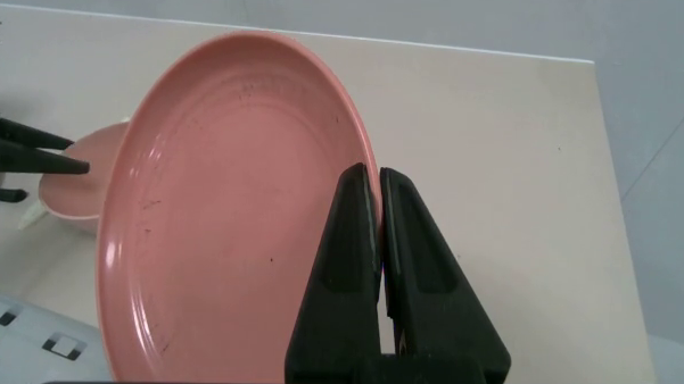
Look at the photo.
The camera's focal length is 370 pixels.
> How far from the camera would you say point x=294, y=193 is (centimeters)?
Approx. 15.6 cm
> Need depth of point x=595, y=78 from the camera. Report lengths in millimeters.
Approx. 564 mm
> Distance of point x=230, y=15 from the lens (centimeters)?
Approx. 73.1 cm
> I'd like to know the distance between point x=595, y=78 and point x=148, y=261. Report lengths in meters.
Approx. 0.648 m
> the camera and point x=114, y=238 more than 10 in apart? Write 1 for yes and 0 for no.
0
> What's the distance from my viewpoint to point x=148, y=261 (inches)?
Approx. 7.5 in
